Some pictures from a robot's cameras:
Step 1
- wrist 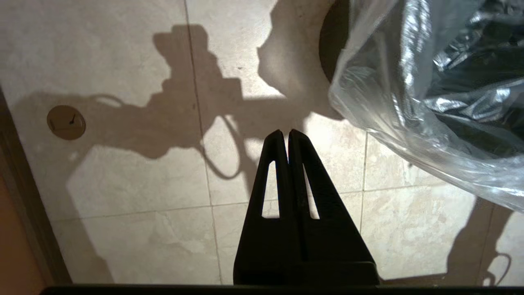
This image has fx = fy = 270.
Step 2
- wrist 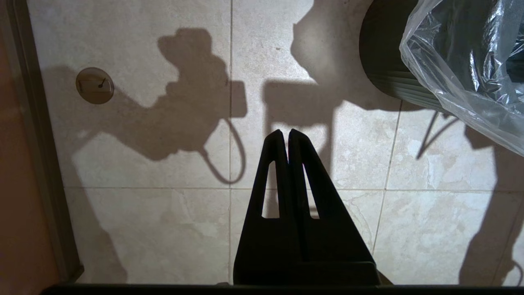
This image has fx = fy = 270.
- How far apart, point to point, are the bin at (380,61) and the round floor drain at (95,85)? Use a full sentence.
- The distance of the bin at (380,61) from the round floor drain at (95,85) is about 44.6 centimetres.
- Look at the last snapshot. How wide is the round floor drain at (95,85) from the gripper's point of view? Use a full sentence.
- The breadth of the round floor drain at (95,85) is about 5.9 centimetres.
